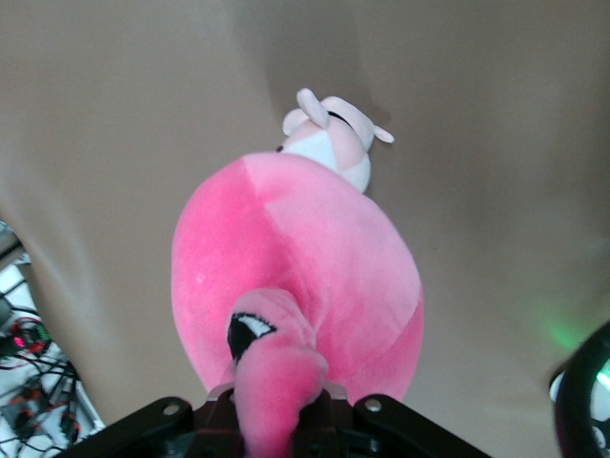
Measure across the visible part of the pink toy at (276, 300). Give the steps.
Physical span ≈ 12.6 cm
Edges: (185, 347), (399, 237)
Apparent span = √((399 - 185)² + (347 - 237)²) = 241 px
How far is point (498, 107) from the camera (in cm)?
51.8
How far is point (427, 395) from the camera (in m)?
0.752
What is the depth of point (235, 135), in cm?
50.9
